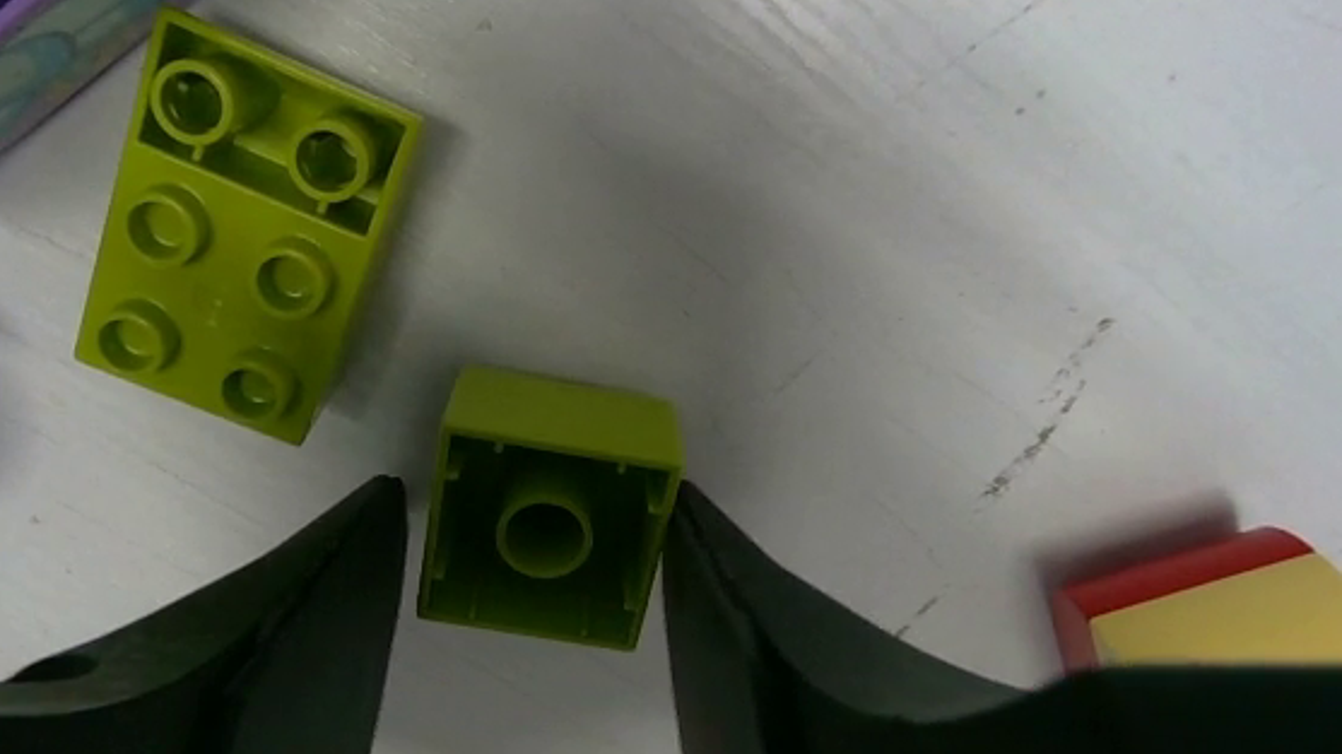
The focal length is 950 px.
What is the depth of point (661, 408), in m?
0.138
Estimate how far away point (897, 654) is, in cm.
8.1
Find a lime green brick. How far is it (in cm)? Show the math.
Pixel: (263, 167)
Edges: (118, 183), (373, 278)
Apparent size = sqrt((373 - 118)^2 + (278 - 183)^2) = 272 px
Physical size: about 3.2 cm
Distance from the camera = focal length * physical size / apparent size = 950 * 3.2 / 272 = 11.2 cm
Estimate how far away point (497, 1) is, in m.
0.121
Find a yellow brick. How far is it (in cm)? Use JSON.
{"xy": [1275, 613], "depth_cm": 12.7}
